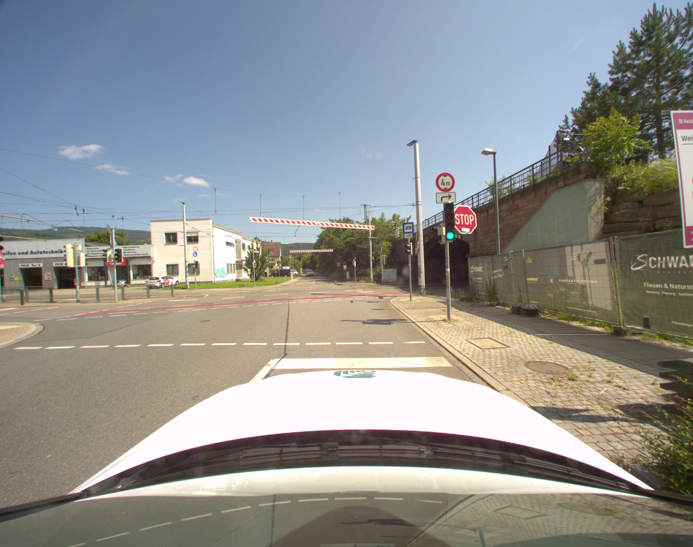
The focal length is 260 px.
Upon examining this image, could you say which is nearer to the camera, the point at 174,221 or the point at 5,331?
the point at 5,331

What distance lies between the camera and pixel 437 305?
1111 cm

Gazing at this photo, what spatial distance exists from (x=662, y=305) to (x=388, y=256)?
105 feet

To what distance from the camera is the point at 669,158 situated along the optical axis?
2.34m

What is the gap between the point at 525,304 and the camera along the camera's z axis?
7839 mm

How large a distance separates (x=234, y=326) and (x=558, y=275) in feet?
29.9

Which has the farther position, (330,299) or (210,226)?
(210,226)

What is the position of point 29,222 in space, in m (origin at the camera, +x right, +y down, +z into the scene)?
(-26.65, -4.07, 21.48)

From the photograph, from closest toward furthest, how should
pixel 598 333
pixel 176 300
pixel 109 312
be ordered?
pixel 598 333 < pixel 109 312 < pixel 176 300

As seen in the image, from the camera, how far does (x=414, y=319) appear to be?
8.47 m

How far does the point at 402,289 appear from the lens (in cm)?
2192

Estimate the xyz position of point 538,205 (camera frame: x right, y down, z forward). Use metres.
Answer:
(9.42, -3.32, 13.09)

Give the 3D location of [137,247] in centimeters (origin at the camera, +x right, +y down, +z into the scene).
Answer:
(-2854, -328, 3463)

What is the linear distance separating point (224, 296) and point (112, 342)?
43.2ft

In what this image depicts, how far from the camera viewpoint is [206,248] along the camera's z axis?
3500cm

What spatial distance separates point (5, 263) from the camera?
98.8 feet

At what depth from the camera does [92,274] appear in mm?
35486

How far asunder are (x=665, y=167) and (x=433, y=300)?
36.5ft

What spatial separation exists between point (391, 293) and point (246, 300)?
31.9 feet

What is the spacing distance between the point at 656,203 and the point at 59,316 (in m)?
23.6

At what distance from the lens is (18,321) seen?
9.69 metres

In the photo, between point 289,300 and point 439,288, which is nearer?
point 289,300

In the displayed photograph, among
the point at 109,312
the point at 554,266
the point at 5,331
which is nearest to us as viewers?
the point at 554,266
